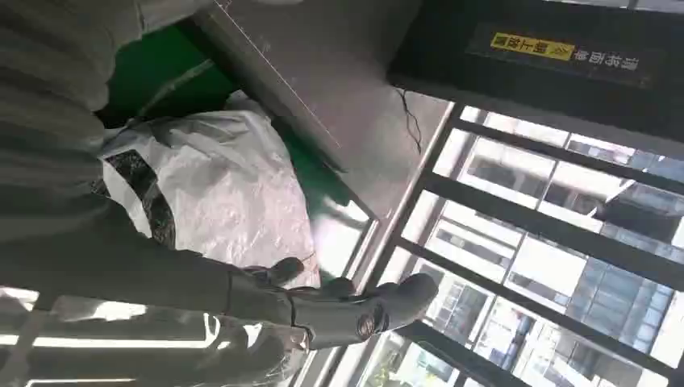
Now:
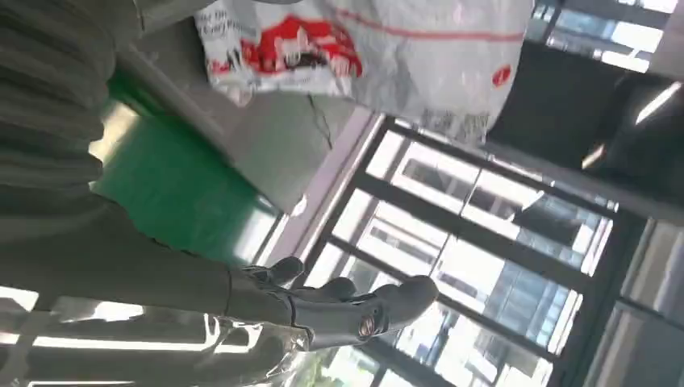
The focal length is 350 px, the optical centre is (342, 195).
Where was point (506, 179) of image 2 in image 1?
[584, 168]
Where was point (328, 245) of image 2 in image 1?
[397, 248]
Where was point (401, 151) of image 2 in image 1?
[466, 148]
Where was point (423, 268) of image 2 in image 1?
[494, 269]
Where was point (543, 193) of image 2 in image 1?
[631, 183]
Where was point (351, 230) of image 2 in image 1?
[418, 231]
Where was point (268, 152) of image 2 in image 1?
[367, 160]
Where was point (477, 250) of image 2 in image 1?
[554, 248]
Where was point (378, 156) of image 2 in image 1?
[444, 154]
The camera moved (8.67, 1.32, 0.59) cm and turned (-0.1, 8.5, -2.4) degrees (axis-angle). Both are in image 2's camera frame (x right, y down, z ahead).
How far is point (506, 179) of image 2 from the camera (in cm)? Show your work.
In image 1: (584, 168)
Lens distortion: small
Corrected for the turn = (584, 168) rotated by (0.1, -8.5, 2.4) degrees = (515, 178)
Disparity in x = 515 - 506 = 9 px, too small to triangulate
Estimated depth ≈ 291.5 cm
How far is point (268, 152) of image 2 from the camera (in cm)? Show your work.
In image 1: (367, 160)
Lens distortion: small
Corrected for the turn = (367, 160) rotated by (0.1, -8.5, 2.4) degrees = (316, 159)
Disparity in x = 316 - 268 = 48 px
Pixels from centre = 316 - 342 = -26 px
Depth = (focal length * move right - pixels from centre * move ahead) / disparity = (350 * 8.67 - (-26) * 0.59) / 48 = (3034.5 - (-15.34)) / 48 = 3049.84 / 48 = 63.5 cm
